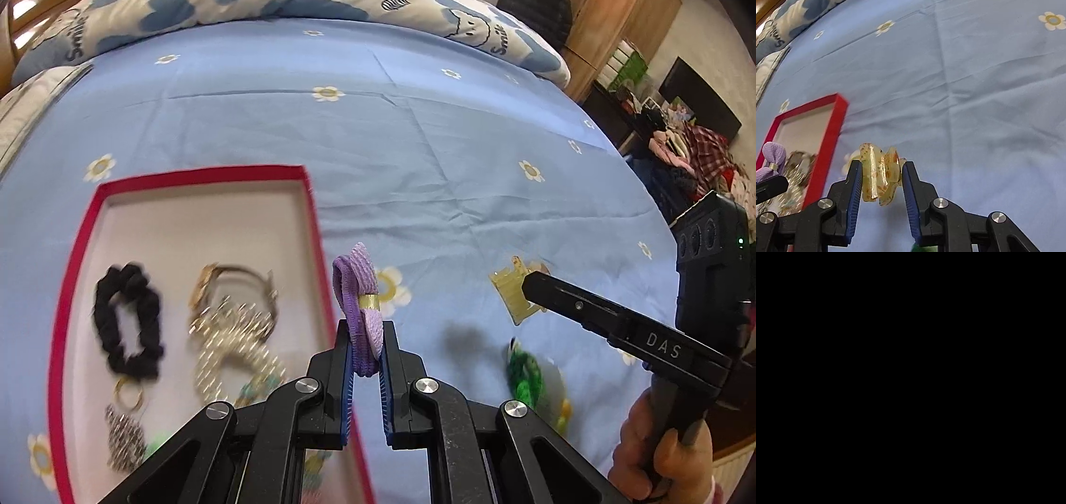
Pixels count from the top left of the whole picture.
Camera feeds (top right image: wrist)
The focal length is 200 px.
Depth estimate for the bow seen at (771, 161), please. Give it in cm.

Around 15.9 cm.

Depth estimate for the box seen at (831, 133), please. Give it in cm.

Around 26.1 cm.

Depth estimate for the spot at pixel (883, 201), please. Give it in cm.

Around 13.0 cm.

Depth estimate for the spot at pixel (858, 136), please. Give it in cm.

Around 25.6 cm.

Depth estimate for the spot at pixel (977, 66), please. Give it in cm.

Around 22.5 cm.

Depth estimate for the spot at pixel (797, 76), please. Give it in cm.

Around 48.2 cm.

